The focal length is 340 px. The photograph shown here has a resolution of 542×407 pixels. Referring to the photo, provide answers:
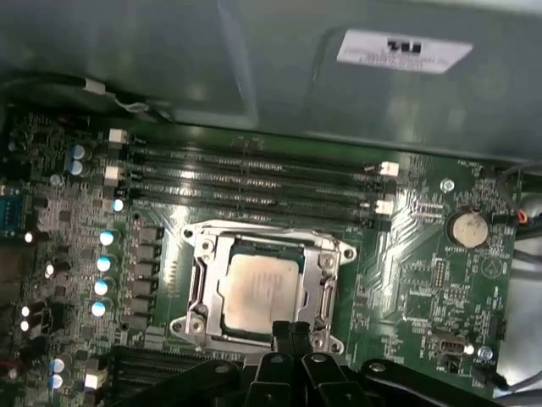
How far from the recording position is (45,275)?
7.71 inches

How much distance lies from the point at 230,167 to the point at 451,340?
0.515ft

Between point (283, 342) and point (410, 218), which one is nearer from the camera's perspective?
point (283, 342)

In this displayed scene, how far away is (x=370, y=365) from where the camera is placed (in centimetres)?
11.1

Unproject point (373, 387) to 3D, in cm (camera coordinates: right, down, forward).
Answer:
(3.3, 5.7, 10.5)

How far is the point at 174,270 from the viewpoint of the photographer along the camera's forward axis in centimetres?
19.7

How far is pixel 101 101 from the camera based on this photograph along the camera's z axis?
173mm

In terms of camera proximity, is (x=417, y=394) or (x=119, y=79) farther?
(x=119, y=79)

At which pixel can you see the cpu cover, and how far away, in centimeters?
(264, 284), 18.9 centimeters

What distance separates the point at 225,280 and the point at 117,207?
0.074m

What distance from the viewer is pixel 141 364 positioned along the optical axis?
19.6 centimetres

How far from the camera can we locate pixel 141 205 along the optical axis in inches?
7.75

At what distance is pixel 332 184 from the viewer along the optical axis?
19.3 cm

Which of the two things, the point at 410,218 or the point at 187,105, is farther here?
the point at 410,218

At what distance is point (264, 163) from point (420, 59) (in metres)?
0.116

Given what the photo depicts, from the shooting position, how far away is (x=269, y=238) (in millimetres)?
195

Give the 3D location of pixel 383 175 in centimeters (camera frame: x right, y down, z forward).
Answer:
(6.2, -1.7, 18.1)

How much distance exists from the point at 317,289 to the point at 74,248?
0.473 feet
